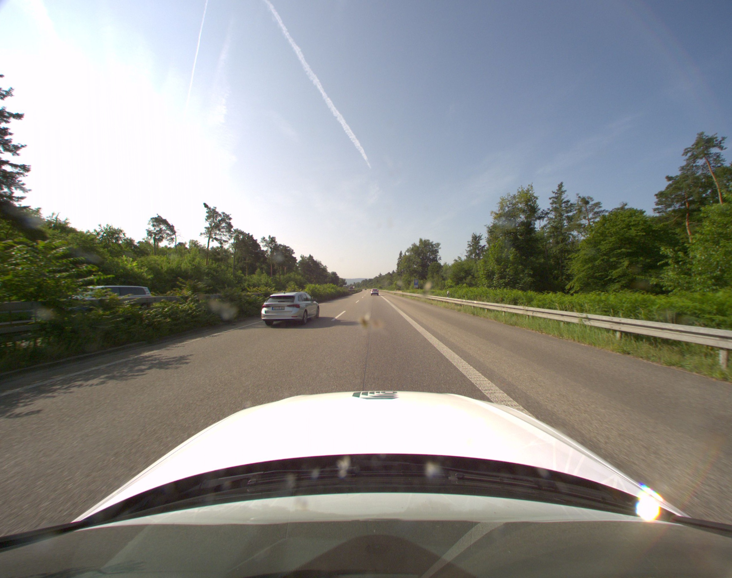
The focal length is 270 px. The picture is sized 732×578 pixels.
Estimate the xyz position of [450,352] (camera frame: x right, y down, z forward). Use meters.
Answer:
(1.86, 1.51, 6.40)

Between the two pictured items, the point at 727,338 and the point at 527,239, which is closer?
the point at 727,338

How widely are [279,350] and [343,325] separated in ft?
15.7

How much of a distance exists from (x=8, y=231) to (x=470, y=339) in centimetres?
4653

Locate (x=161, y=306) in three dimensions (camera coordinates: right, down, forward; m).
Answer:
(-7.43, 0.67, 9.73)

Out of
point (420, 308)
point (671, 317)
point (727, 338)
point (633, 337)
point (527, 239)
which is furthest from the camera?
point (527, 239)

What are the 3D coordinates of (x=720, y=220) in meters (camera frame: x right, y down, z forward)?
(12.47, -2.37, 9.78)

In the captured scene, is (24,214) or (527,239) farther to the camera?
(527,239)

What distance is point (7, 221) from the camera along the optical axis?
2447 cm

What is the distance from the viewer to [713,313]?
18.5 feet

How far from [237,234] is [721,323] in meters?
79.7

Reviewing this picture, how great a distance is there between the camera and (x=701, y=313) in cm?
589

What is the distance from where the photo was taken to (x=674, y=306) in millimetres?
6477

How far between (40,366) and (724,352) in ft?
42.7

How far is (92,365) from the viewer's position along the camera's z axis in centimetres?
597

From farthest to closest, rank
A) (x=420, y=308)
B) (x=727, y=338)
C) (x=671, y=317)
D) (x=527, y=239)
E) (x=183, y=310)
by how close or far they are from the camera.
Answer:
1. (x=527, y=239)
2. (x=420, y=308)
3. (x=183, y=310)
4. (x=671, y=317)
5. (x=727, y=338)

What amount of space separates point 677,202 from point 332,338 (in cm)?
6804

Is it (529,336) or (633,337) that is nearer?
(633,337)

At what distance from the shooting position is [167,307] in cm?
978

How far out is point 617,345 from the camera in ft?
21.0

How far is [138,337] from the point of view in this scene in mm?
7921

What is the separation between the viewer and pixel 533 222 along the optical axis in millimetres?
45102

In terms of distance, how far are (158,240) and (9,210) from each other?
49.6 meters
